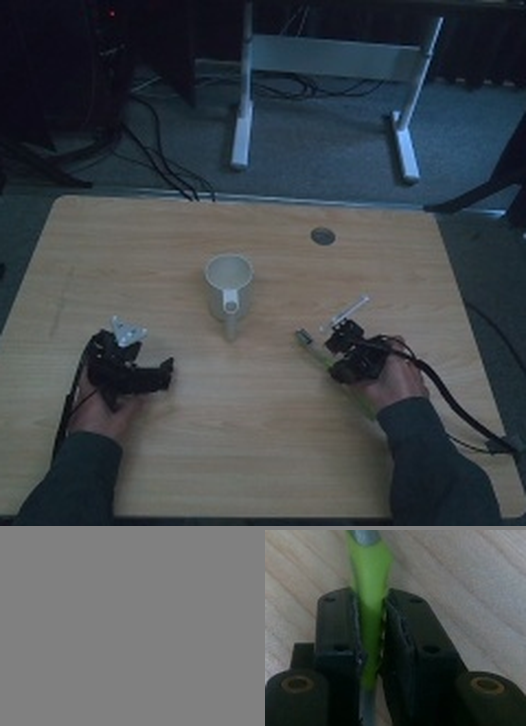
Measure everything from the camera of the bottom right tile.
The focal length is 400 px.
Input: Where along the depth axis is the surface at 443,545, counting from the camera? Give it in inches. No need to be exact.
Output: About 5 inches from the camera.
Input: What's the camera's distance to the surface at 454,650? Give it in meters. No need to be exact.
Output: About 0.08 meters from the camera.
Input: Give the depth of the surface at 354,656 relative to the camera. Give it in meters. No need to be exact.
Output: I'd say 0.08 meters.
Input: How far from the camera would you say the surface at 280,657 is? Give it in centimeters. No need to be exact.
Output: Maybe 11 centimeters.
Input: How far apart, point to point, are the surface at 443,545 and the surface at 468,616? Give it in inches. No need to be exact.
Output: About 1 inch apart.
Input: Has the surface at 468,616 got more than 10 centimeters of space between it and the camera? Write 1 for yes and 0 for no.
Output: 1
